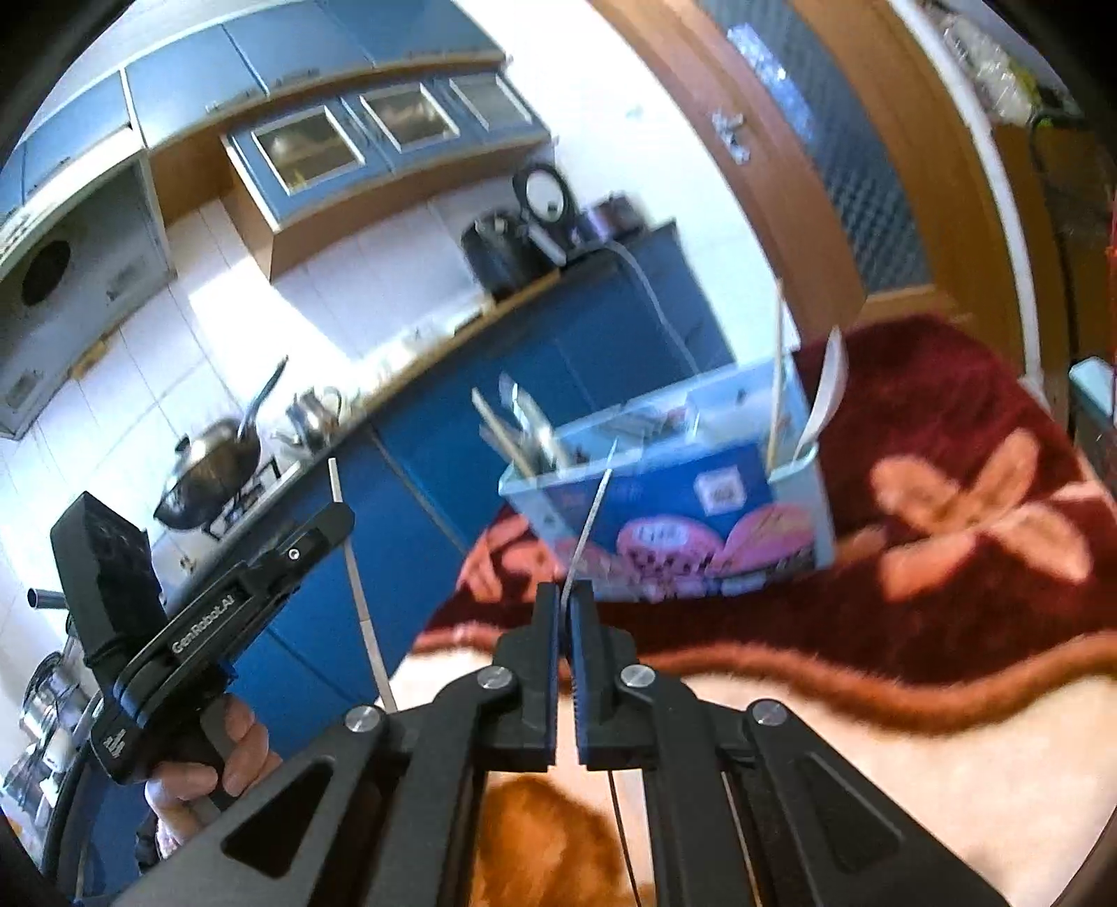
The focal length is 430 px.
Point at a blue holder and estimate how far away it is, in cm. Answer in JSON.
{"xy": [727, 489], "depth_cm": 19.0}
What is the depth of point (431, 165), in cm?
95.7
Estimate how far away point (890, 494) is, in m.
0.222
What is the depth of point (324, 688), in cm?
63.1
